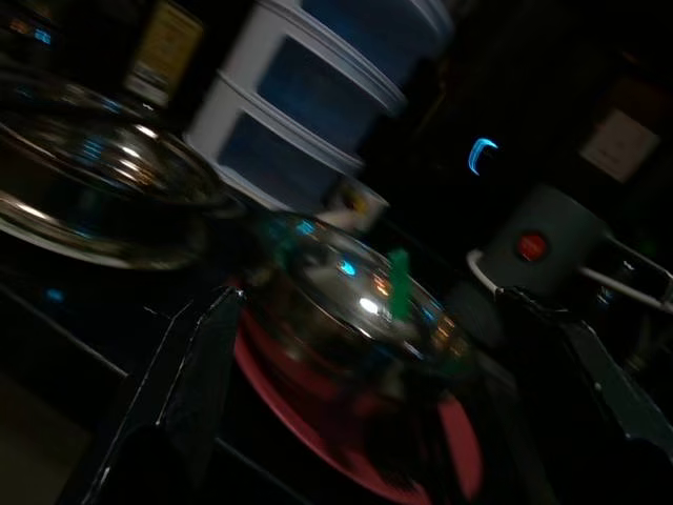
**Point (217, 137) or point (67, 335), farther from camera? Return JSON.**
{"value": "point (217, 137)"}

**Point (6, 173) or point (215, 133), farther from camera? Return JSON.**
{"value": "point (215, 133)"}

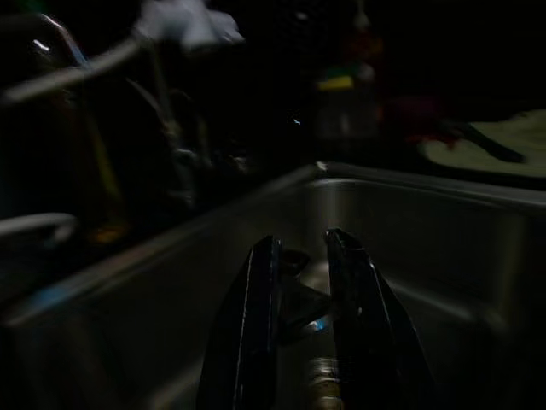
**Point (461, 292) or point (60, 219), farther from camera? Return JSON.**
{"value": "point (461, 292)"}

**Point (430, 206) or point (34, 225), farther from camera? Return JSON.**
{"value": "point (430, 206)"}

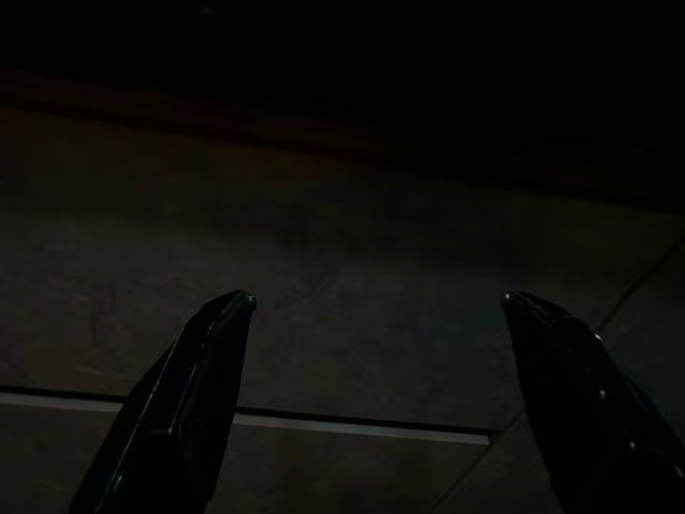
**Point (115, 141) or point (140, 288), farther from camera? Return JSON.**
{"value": "point (140, 288)"}

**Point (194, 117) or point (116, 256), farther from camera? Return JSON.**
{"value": "point (116, 256)"}

